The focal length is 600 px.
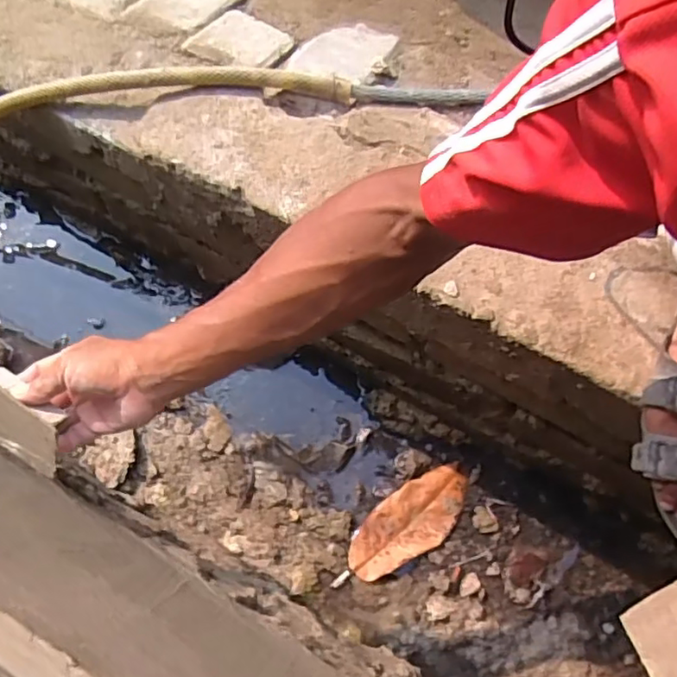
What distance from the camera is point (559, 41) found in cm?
25.4

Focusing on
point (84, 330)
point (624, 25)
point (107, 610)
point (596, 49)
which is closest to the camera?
point (624, 25)

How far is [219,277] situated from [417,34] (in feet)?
1.374

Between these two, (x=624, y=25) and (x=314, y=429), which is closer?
(x=624, y=25)

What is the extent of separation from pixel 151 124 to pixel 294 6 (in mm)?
256

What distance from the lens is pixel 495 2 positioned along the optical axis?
77.0cm

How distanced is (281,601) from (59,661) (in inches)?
13.52

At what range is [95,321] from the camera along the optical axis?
0.969 m

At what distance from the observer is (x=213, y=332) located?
449mm

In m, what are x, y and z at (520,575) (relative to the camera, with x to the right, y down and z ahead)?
(0.252, 0.329, 0.835)

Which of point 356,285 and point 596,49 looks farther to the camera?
point 356,285

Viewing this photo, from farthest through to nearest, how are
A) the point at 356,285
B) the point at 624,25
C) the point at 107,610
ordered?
the point at 356,285 > the point at 107,610 > the point at 624,25

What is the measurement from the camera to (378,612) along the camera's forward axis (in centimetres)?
83.6

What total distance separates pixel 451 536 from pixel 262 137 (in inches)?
23.47

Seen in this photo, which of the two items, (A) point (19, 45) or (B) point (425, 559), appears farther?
(B) point (425, 559)

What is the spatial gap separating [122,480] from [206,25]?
2.063ft

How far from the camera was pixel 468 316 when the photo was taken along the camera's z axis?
573 millimetres

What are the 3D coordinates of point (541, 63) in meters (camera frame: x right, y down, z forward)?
(0.090, -0.122, 0.266)

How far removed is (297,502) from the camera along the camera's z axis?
885 mm

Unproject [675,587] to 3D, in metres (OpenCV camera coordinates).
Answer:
(0.225, 0.166, 0.401)

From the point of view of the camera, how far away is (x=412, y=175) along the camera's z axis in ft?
1.306

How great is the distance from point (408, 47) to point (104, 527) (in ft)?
2.068

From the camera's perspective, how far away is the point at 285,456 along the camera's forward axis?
35.78 inches
